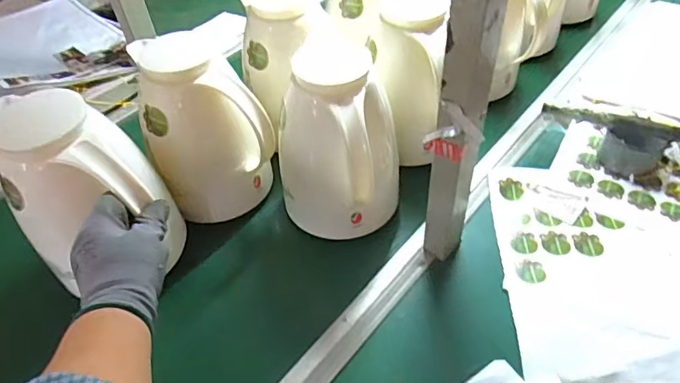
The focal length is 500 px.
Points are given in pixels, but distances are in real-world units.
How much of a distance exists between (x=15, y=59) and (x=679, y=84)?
3.691ft

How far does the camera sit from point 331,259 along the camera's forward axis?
0.64 meters

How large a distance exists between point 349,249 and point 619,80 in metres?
0.68

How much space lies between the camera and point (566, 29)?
0.94 meters

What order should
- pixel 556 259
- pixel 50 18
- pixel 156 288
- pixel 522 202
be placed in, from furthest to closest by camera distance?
pixel 50 18, pixel 522 202, pixel 556 259, pixel 156 288

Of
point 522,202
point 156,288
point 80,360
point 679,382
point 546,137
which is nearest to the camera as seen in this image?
point 80,360

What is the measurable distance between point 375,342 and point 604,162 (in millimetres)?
416

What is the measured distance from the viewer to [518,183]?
66.8cm

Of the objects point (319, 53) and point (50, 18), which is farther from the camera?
point (50, 18)

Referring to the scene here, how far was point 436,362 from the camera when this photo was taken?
1.684 ft

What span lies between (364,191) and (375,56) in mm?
199

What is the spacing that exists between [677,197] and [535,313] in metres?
0.28

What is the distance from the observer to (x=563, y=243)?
603 millimetres

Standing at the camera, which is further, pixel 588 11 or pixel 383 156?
pixel 588 11

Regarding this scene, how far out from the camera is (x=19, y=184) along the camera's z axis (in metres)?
0.45

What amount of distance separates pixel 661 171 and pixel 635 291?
0.21 m

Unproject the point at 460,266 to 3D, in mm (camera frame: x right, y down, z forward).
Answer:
(143, 89, 593)

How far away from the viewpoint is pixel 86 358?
1.059 ft

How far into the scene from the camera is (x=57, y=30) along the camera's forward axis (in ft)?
2.89

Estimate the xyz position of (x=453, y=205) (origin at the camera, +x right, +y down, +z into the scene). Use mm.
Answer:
(117, 14, 518)

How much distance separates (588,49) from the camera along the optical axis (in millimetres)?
883

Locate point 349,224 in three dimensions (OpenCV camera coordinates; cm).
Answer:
(1.2, 3.9, 59.6)

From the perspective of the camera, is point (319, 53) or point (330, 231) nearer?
point (319, 53)
